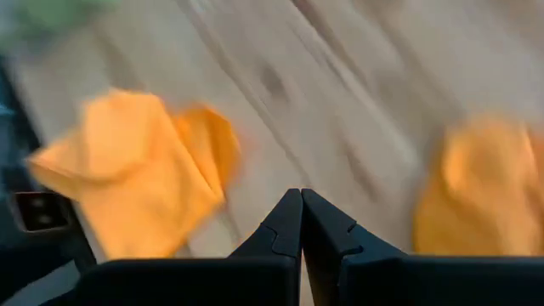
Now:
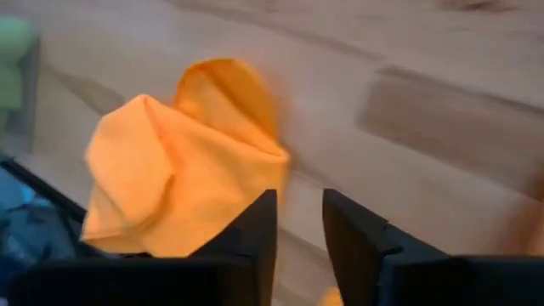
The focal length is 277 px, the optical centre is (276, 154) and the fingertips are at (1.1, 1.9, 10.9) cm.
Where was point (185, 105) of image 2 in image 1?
[182, 126]
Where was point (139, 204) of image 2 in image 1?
[104, 166]
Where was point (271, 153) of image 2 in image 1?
[214, 192]
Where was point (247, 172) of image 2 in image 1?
[192, 193]
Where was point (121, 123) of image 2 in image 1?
[128, 105]
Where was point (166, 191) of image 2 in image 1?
[129, 171]
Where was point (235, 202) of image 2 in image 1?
[169, 208]
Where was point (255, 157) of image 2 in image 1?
[203, 188]
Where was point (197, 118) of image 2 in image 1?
[184, 140]
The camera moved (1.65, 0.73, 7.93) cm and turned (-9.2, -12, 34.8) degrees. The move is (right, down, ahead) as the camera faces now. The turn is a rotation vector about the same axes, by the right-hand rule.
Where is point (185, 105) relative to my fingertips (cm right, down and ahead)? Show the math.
In image 1: (182, 126)
Lens distortion: small
Corrected for the turn = (182, 126) rotated by (9.2, 12, -34.8) degrees = (227, 126)
Disparity in x = 227 - 185 = 42 px
Pixels from centre = 227 - 276 = -49 px
Depth = (focal length * move right - pixels from centre * move ahead) / disparity = (277 * 1.65 - (-49) * 7.93) / 42 = (457.05 - (-388.57)) / 42 = 845.62 / 42 = 20.1 cm
Right of the camera = (x - centre x) * depth / focal length = (185 - 276) * 20.1 / 277 = -6.6 cm
Down from the camera = (y - centre y) * depth / focal length = (105 - 154) * 20.1 / 277 = -3.6 cm
Offset = (right, down, depth) - fingertips = (-6.6, -3.6, 20.1) - (1.1, 1.9, 10.9) = (-7.7, -5.5, 9.2) cm
Would closing now pinch that exact spot? no
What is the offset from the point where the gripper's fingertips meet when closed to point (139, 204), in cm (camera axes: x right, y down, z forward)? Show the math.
In image 1: (104, 166)
Lens distortion: small
Corrected for the turn = (104, 166) rotated by (9.2, 12, -34.8) degrees = (196, 195)
Disparity in x = 196 - 139 = 57 px
Pixels from centre = 196 - 276 = -80 px
Depth = (focal length * move right - pixels from centre * move ahead) / disparity = (277 * 1.65 - (-80) * 7.93) / 57 = (457.05 - (-634.4)) / 57 = 1091.45 / 57 = 19.1 cm
Right of the camera = (x - centre x) * depth / focal length = (139 - 276) * 19.1 / 277 = -9.4 cm
Down from the camera = (y - centre y) * depth / focal length = (204 - 154) * 19.1 / 277 = 3.4 cm
Offset = (right, down, depth) - fingertips = (-9.4, 3.4, 19.1) - (1.1, 1.9, 10.9) = (-10.5, 1.5, 8.2) cm
Would closing now pinch that exact spot? no
